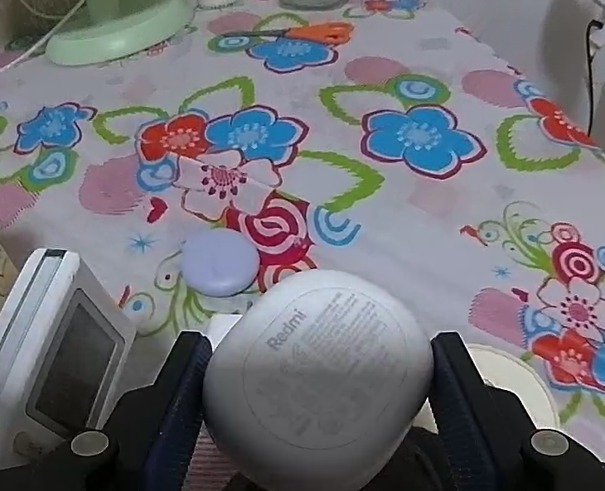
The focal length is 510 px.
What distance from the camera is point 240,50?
0.441 metres

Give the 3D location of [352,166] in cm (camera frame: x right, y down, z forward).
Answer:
(3.0, -4.8, 30.5)

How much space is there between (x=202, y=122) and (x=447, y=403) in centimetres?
30.1

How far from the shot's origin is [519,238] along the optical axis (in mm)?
255

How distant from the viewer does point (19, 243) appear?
0.915ft

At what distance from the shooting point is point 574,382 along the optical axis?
191 mm

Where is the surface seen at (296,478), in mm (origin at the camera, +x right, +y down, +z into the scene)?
(-1, 47, 94)

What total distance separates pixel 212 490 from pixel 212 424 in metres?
0.095

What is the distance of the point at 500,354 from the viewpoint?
0.654ft

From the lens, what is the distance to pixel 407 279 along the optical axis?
0.242 m

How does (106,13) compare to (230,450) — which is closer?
(230,450)

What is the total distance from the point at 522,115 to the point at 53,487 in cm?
36.1

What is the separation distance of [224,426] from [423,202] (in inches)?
8.19

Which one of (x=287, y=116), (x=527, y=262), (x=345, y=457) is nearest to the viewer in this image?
(x=345, y=457)

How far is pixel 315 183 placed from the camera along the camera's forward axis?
0.973 feet

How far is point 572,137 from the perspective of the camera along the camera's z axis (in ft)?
1.038

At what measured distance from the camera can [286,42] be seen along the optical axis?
0.443 m

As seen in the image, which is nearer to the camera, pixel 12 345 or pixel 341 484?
pixel 341 484

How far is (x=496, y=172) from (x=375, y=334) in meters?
0.221

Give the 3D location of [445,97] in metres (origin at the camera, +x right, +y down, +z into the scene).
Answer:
(0.106, -0.110, 0.358)

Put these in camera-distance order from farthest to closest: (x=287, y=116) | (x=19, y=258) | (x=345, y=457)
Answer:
1. (x=287, y=116)
2. (x=19, y=258)
3. (x=345, y=457)

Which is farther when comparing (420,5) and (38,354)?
(420,5)

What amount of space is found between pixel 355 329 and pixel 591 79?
69.1cm
